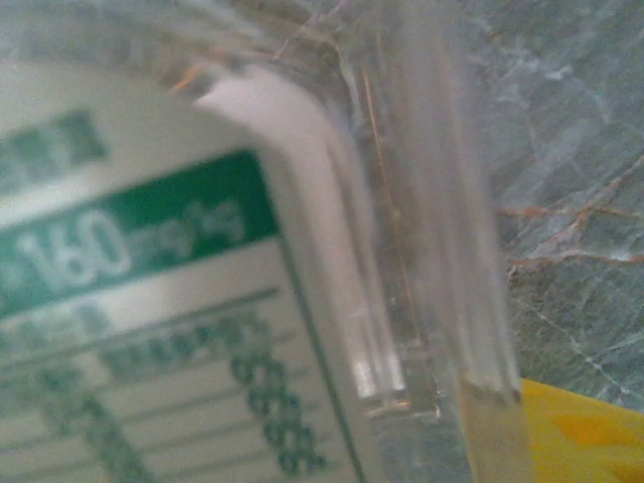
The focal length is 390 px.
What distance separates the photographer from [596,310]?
3.39 inches

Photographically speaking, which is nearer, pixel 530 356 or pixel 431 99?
pixel 431 99

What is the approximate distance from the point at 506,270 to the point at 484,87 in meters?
0.037

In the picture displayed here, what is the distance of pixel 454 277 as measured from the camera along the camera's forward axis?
0.083 metres

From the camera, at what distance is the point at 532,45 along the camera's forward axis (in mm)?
67

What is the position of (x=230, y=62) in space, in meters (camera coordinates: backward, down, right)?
(-0.067, -0.030, -0.016)

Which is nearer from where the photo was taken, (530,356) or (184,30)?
(184,30)

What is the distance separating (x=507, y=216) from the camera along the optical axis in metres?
0.078

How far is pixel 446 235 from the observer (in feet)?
0.260

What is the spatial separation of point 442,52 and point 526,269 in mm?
47

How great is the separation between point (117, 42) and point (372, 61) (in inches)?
1.68

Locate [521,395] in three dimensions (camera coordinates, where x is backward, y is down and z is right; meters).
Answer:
(-0.077, 0.031, 0.039)

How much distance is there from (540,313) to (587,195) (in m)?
0.027

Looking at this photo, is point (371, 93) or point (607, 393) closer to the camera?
point (371, 93)

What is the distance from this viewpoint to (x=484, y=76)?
0.226 ft

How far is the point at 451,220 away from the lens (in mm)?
78

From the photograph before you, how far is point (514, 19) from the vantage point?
0.065 metres

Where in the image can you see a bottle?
(150, 302)
